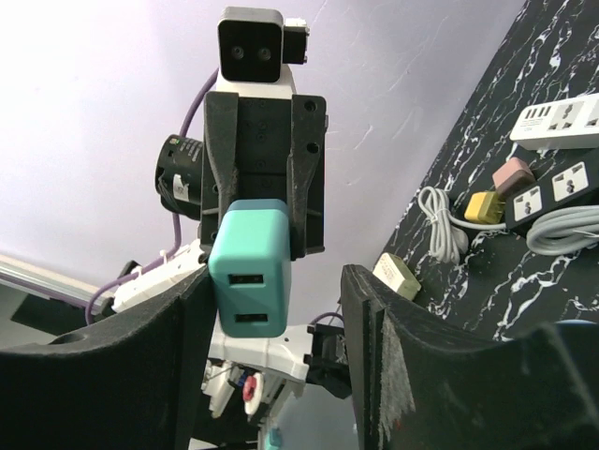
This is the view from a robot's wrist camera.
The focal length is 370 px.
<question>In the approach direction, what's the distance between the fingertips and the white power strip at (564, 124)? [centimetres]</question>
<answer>Approximately 26.6cm.</answer>
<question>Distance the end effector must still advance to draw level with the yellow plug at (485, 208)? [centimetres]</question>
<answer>Approximately 24.4cm.</answer>
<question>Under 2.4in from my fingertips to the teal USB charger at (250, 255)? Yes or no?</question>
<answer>Yes.</answer>
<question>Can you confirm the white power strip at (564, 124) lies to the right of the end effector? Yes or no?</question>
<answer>Yes.</answer>
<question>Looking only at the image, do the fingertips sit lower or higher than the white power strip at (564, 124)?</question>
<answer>Lower.</answer>
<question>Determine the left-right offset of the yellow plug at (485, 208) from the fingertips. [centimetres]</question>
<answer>Right: 25.9cm.</answer>
